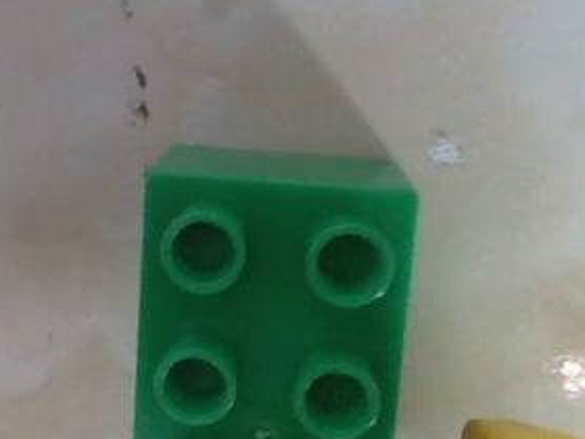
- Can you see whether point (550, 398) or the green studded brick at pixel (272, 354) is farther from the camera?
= point (550, 398)
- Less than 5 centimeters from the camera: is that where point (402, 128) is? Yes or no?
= no
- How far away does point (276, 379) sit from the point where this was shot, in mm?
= 94
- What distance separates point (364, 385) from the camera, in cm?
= 9.3
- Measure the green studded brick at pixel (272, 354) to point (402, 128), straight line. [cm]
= 3.7
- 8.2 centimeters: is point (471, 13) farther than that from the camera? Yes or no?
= yes
